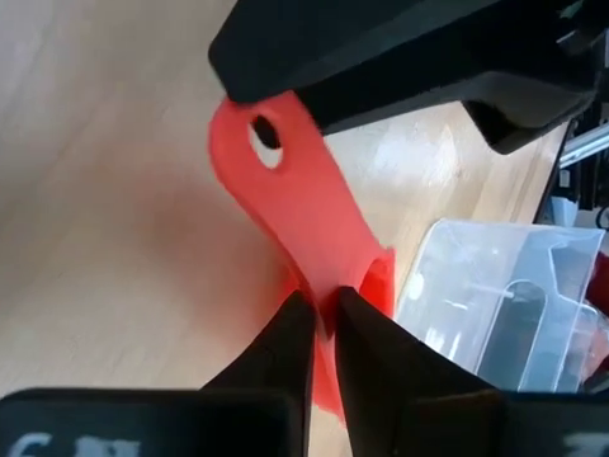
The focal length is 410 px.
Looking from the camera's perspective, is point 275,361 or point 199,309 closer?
point 275,361

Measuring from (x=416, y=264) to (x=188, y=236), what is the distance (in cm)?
14.1

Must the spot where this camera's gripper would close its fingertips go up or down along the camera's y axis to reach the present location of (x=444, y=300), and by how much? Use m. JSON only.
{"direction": "down", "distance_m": 0.022}

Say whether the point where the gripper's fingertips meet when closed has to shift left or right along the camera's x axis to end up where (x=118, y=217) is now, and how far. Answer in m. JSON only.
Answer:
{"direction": "left", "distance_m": 0.046}

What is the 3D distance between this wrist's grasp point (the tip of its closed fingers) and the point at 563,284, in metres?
0.166

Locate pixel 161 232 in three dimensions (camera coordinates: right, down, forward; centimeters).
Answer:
(-3.6, 0.1, 10.1)

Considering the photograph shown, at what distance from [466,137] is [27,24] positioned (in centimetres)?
21.2

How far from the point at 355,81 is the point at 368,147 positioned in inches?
3.01

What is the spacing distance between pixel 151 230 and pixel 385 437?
0.068 metres

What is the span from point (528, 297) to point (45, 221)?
227 millimetres

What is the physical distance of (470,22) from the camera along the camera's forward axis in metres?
0.086

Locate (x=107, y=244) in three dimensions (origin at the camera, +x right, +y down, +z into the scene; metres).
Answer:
(-0.045, 0.004, 0.091)

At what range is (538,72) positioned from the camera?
0.308 feet

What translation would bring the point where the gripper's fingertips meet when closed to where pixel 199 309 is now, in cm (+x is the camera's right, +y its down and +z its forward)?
(-3.4, 0.3, 0.5)

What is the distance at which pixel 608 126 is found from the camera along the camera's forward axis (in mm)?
491

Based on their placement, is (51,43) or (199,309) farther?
(199,309)

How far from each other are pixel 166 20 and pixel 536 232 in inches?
8.53

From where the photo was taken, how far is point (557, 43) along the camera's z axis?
9.1cm

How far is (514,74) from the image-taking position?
3.55 inches

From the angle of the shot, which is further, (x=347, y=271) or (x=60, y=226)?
(x=347, y=271)

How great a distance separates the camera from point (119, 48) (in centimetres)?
8.4

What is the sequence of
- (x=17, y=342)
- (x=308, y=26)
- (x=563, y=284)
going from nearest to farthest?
(x=308, y=26) → (x=17, y=342) → (x=563, y=284)

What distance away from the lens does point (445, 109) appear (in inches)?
8.09

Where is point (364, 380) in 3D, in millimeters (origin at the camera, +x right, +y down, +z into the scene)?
(11, 27, 73)

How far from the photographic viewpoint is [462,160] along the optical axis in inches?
9.26

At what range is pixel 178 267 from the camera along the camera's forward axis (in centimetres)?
10.6

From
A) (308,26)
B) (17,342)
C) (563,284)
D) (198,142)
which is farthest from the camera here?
(563,284)
